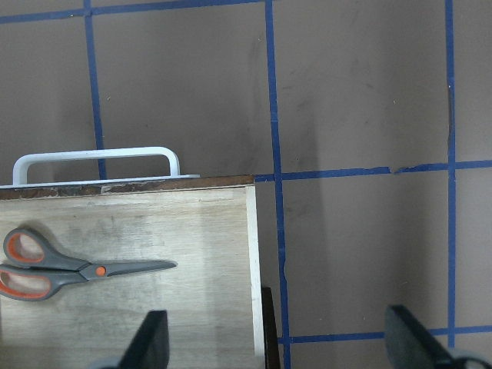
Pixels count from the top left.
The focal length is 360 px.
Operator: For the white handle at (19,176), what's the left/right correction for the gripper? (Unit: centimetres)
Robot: The arm's lateral step to align the jaws with the white handle at (19,176) is 24.6 centimetres to the left.
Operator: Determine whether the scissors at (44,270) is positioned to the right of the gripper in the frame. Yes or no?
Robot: No.
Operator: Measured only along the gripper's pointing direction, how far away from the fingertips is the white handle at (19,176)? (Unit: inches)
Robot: The gripper's remaining advance to be level with the white handle at (19,176) is 8.1 inches.
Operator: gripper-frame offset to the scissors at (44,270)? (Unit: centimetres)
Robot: In the end effector's own frame, reaching the scissors at (44,270) takes a move of 23.5 centimetres to the left, 5.9 centimetres down and 22.1 centimetres forward.
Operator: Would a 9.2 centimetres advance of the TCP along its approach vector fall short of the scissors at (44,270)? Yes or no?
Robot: Yes.
